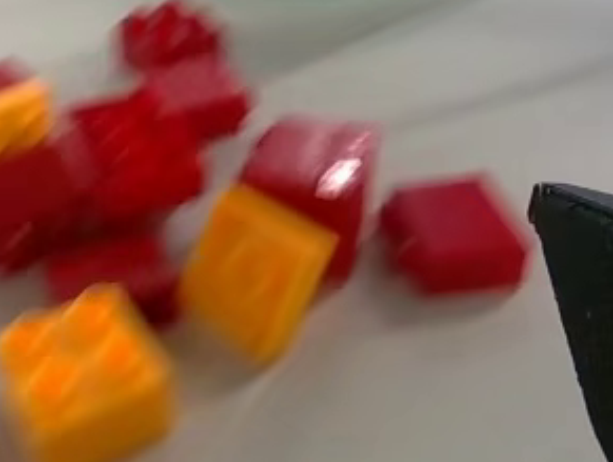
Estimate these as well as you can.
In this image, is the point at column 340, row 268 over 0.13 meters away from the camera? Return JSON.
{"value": true}

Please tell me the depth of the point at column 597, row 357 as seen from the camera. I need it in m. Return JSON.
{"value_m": 0.094}

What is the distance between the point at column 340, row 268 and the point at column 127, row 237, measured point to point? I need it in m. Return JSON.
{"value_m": 0.057}

